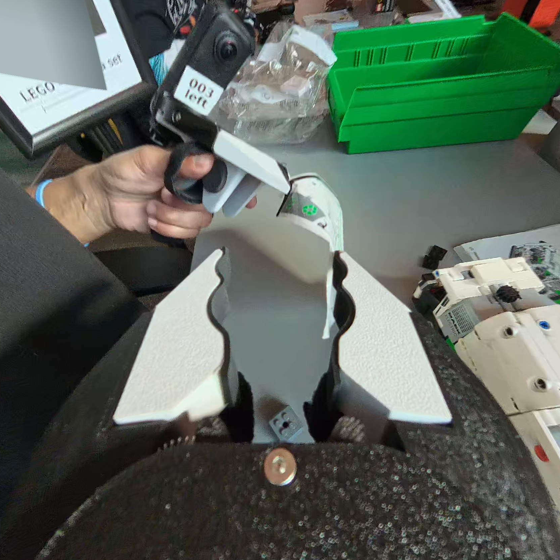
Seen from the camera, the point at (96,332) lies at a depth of 23.2 cm.
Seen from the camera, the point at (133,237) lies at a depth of 145.3 cm.
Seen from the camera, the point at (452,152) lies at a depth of 41.9 cm.
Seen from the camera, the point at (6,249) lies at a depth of 17.8 cm.
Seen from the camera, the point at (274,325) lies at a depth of 29.0 cm.
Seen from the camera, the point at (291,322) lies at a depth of 29.0 cm.
